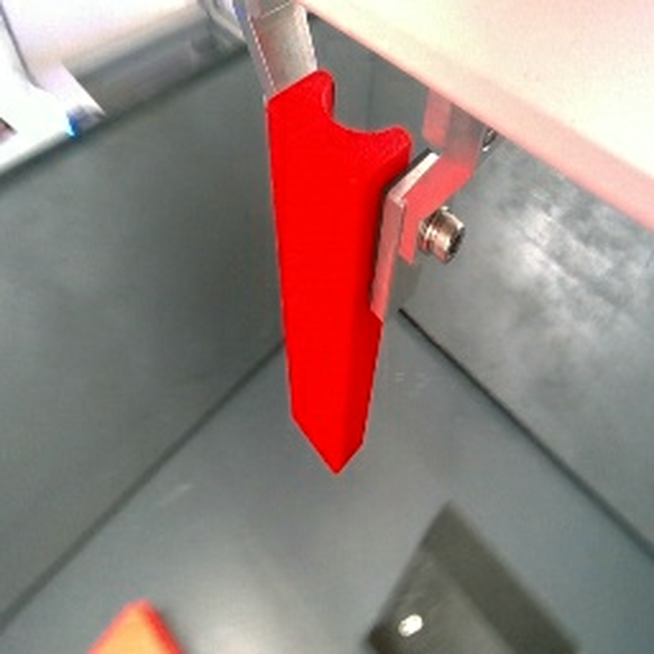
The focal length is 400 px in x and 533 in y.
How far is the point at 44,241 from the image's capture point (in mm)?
311

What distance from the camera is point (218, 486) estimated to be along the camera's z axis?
37.1cm

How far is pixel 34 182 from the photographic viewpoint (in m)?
0.306

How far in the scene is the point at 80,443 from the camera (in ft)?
1.090

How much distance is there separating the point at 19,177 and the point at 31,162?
0.052 feet

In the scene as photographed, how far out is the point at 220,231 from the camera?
0.391 m

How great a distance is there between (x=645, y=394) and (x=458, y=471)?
0.176 meters

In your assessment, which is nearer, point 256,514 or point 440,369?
point 256,514

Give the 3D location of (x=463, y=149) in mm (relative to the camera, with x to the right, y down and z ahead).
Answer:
(37, -34, 101)

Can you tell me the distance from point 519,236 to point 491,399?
133mm

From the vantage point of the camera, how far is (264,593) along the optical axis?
0.334 m

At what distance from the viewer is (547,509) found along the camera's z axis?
38.1cm

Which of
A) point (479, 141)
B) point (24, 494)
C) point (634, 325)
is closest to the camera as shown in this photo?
point (479, 141)

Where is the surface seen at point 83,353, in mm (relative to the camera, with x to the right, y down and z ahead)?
(-196, 15, 329)

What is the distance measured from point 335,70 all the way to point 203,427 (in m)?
0.332

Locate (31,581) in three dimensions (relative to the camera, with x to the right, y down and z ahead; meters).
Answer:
(-0.231, 0.152, 0.318)

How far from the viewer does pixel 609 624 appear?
1.115 feet

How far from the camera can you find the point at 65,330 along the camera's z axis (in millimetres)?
321

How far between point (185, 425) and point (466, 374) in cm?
30.0

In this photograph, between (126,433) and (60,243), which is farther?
(126,433)

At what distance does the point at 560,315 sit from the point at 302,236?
1.163ft

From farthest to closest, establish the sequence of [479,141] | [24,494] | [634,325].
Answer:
[634,325] > [24,494] > [479,141]
